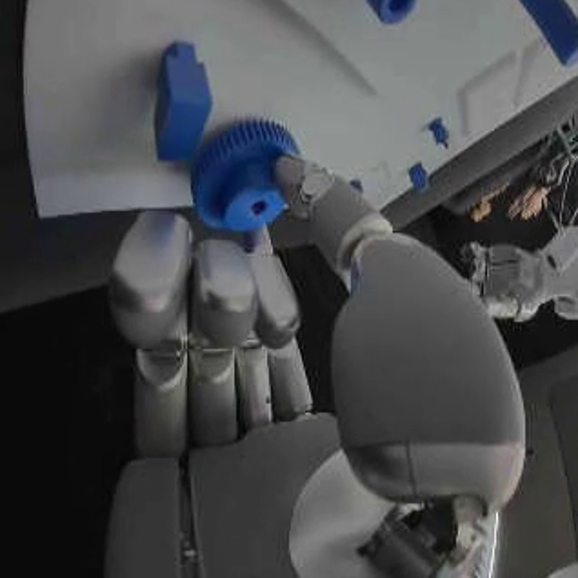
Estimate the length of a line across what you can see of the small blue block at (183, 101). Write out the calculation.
True size ~ 3.2 cm
Endpoints: (179, 163), (187, 44)
Size in the image = sqrt((187 - 179)**2 + (163 - 44)**2) = 119 px
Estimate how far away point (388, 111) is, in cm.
14.4
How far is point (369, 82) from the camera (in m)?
0.111
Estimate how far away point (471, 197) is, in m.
1.371
